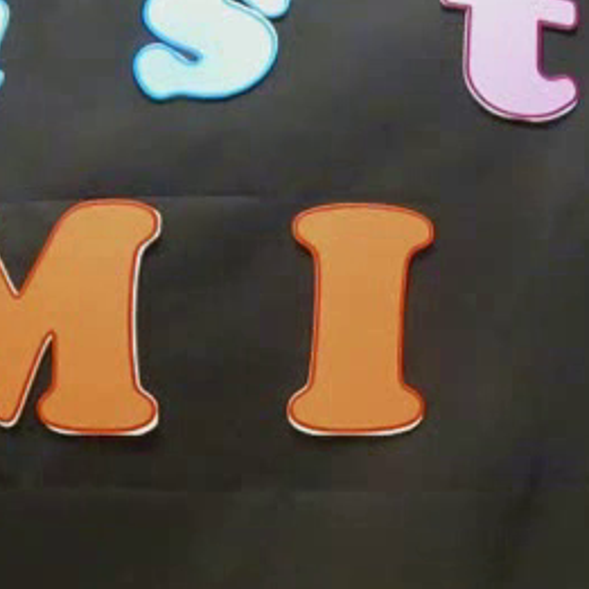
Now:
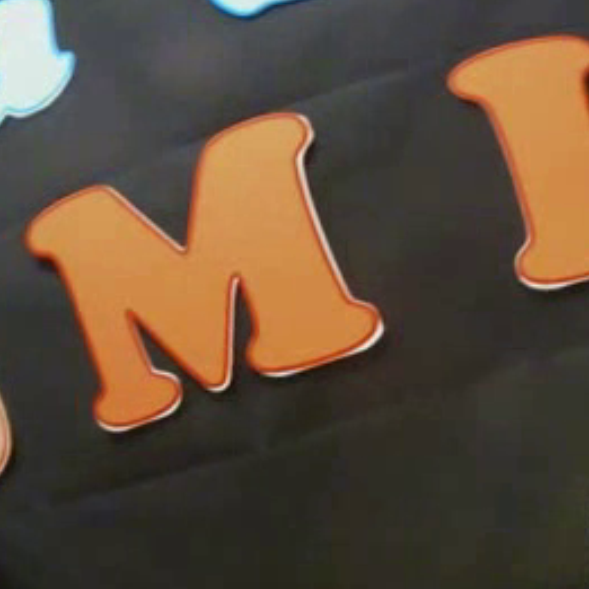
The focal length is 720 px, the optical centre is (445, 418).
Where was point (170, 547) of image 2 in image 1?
out of view
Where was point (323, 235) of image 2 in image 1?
[135, 325]
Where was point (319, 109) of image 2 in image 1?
[176, 210]
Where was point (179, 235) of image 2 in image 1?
[18, 280]
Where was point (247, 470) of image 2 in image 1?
[8, 500]
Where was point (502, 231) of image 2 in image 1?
[290, 369]
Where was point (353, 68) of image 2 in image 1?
[221, 181]
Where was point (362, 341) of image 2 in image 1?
[135, 427]
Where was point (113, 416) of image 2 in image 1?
out of view
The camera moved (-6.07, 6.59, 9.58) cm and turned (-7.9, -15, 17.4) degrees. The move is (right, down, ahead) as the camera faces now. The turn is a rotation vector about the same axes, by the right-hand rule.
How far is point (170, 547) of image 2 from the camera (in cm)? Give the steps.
Same point in image 1: out of view, so can't triangulate
Estimated depth ≈ 85.1 cm
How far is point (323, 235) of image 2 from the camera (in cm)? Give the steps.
Same point in image 1: (135, 325)
Lens distortion: too large to triangulate
Estimated depth ≈ 74.1 cm
